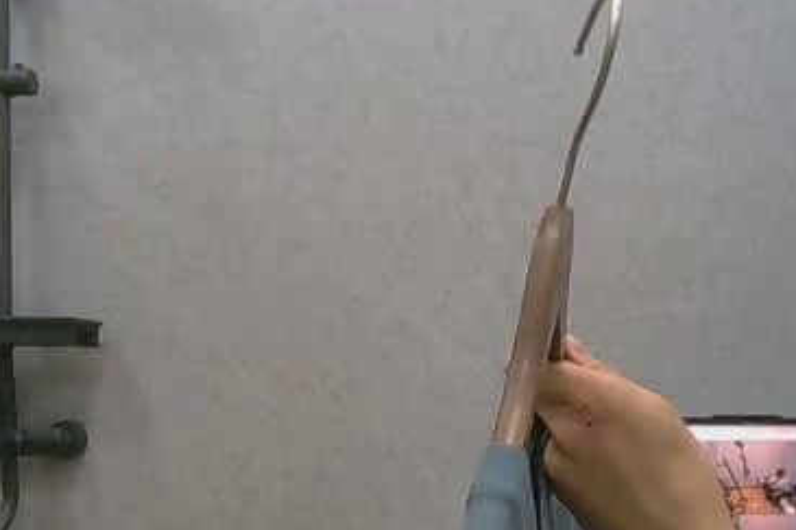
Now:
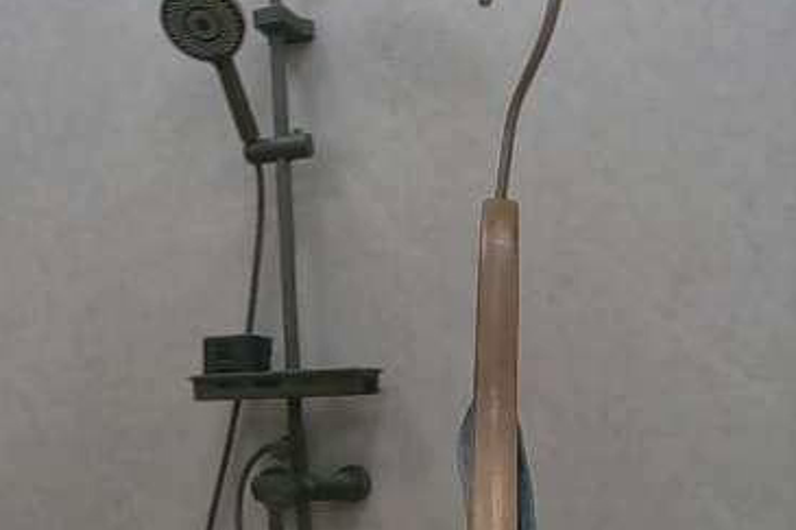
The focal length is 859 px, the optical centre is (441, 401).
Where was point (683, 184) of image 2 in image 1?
[408, 162]
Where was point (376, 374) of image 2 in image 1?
[96, 327]
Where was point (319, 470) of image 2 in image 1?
[30, 424]
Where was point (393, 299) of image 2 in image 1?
[118, 252]
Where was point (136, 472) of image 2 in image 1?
out of view
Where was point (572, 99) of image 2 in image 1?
[308, 68]
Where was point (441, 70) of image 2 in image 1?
[178, 23]
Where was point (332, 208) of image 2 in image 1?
[56, 151]
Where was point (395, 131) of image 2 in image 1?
[128, 79]
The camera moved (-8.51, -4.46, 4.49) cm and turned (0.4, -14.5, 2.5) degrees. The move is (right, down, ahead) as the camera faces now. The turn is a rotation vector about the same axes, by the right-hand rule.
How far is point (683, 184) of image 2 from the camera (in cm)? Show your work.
Same point in image 1: (408, 162)
Lens distortion: small
Corrected for the turn = (408, 162) rotated by (-0.4, 14.5, -2.5) degrees = (617, 160)
Shift in x = 617 − 683 = -66 px
Pixels from centre = 617 − 441 = 176 px
Depth = (focal length × move right − pixels from centre × move ahead) / shift = (859 × (-8.51) − 176 × 4.49) / (-66) = (-7310.09 − 790.24) / (-66) = -8100.33 / (-66) = 122.7 cm
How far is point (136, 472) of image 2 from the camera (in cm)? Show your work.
Same point in image 1: out of view, so can't triangulate
Depth ≈ 150.4 cm
